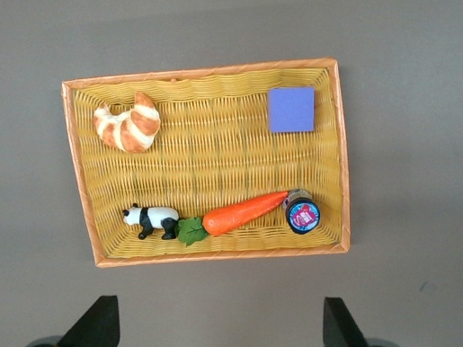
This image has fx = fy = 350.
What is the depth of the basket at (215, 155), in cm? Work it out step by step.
Physical size ≈ 39.3 cm
Edges: (76, 177), (346, 153)
Size in pixels = √((346 - 76)² + (177 - 153)²) = 271 px
Depth = focal length · physical size / size in pixels = 350 · 39.3 / 271 = 50.8 cm
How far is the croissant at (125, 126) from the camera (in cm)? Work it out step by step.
Physical size ≈ 9.5 cm
Edges: (99, 136), (158, 115)
Size in pixels = √((158 - 99)² + (136 - 115)²) = 63 px
Depth = focal length · physical size / size in pixels = 350 · 9.5 / 63 = 52.8 cm
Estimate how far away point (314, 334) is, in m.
0.620
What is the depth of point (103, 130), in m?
0.520
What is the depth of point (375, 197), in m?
0.574
